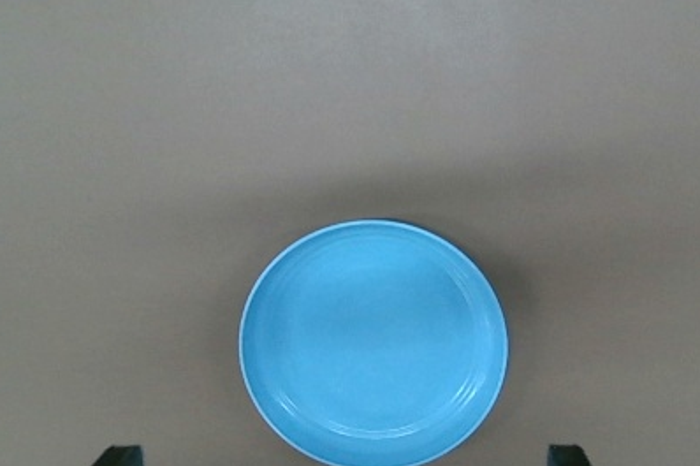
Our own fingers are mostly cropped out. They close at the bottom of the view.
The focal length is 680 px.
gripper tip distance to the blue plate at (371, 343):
35.6 centimeters.
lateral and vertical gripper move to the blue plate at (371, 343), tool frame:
0.4 centimeters left and 7.5 centimeters down.
